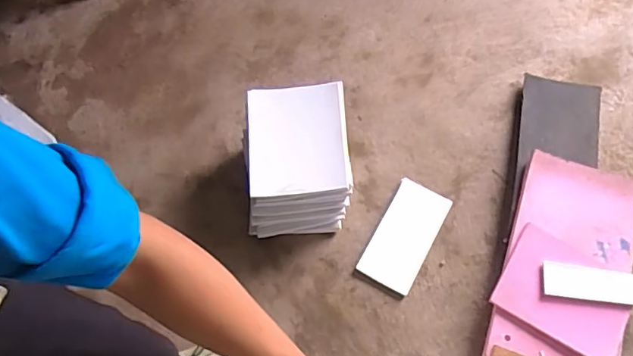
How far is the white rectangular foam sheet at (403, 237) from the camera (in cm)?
122.9
